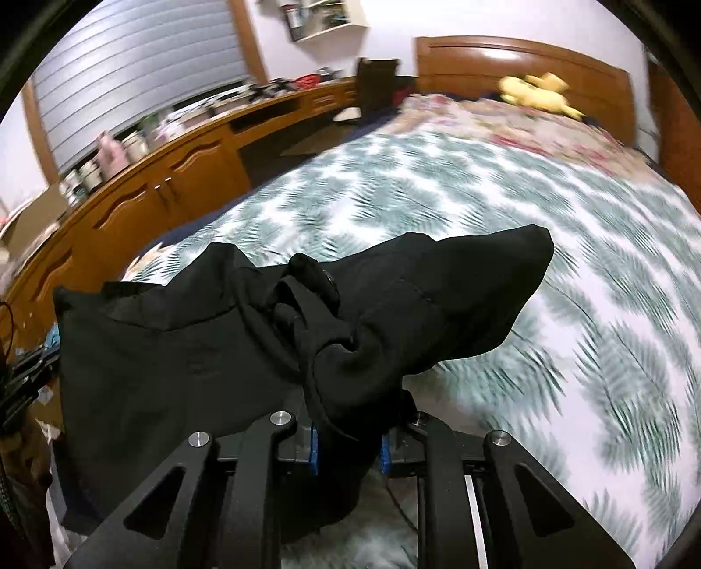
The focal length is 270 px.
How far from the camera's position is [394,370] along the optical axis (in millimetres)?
84

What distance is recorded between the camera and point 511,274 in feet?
0.313

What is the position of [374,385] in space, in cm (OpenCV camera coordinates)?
(0.9, 3.0, 8.1)

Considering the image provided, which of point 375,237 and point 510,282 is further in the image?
point 375,237

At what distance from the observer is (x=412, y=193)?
1.536 ft

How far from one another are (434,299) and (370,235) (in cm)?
31.0

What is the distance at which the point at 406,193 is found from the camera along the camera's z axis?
1.551 feet

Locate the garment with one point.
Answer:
[272,333]

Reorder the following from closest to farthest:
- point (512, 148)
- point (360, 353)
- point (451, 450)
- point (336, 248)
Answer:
1. point (451, 450)
2. point (360, 353)
3. point (336, 248)
4. point (512, 148)

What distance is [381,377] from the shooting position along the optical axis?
8.3 centimetres

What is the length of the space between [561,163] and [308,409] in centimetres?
86.7

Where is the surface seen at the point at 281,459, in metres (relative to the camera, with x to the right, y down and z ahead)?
(-0.017, 0.047, 0.064)

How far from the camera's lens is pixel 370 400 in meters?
0.079

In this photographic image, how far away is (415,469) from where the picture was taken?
0.215 feet

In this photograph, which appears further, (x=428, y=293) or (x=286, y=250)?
(x=286, y=250)

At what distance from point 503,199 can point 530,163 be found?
272 mm

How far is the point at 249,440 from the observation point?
0.066 metres

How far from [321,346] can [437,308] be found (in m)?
0.043
